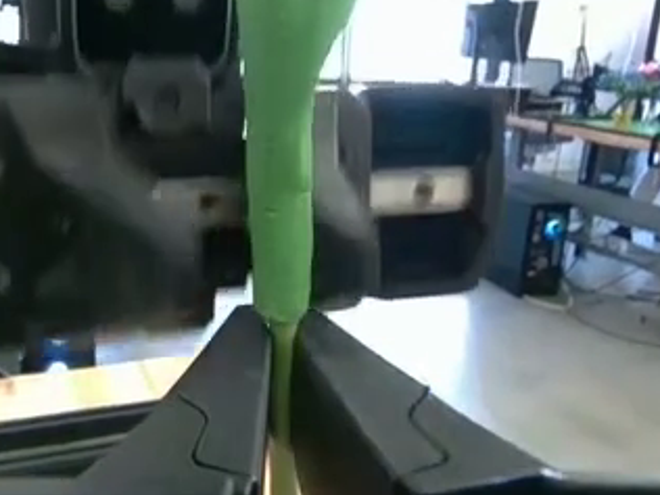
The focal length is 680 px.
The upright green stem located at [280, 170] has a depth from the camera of 91 millimeters.
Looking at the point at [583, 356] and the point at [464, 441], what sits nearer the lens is the point at [464, 441].
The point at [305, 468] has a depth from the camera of 91 millimeters.
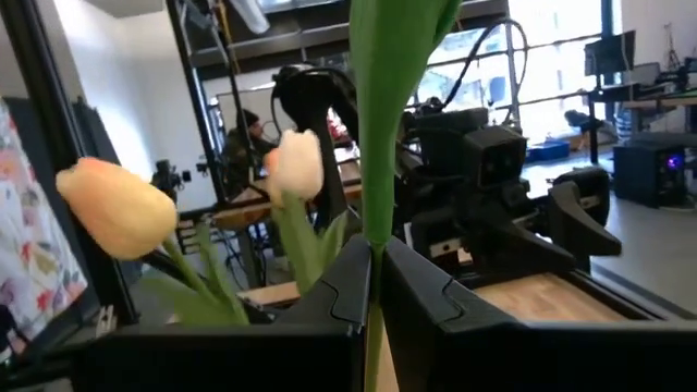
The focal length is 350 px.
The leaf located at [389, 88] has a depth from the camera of 85 millimeters.
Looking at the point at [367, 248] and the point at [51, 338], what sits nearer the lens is the point at [367, 248].
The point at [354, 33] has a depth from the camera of 88 millimeters.
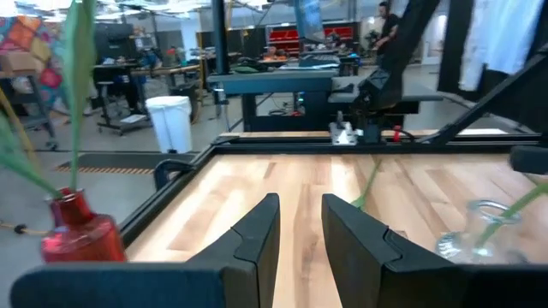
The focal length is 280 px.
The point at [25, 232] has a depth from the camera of 1814 millimeters.
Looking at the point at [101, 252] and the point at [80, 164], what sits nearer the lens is the point at [101, 252].
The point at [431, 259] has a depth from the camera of 60 millimeters.
